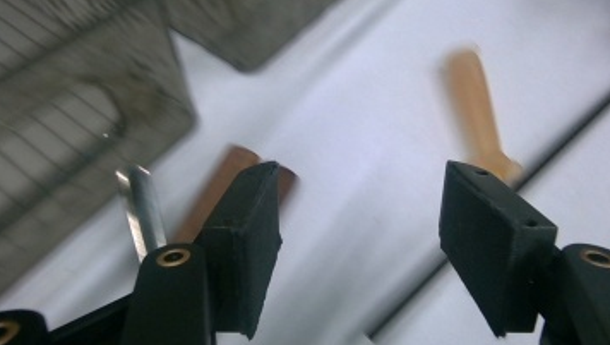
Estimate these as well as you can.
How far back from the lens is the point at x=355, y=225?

Roughly 0.167 metres from the viewpoint.

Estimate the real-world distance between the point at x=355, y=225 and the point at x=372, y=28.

0.134 metres

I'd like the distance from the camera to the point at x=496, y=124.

It's 0.197 metres away.

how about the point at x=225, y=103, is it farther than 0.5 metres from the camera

No

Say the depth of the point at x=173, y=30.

Estimated at 0.221 metres.

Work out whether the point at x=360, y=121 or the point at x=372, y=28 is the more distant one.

The more distant is the point at x=372, y=28.

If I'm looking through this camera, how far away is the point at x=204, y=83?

I'd say 0.204 metres.

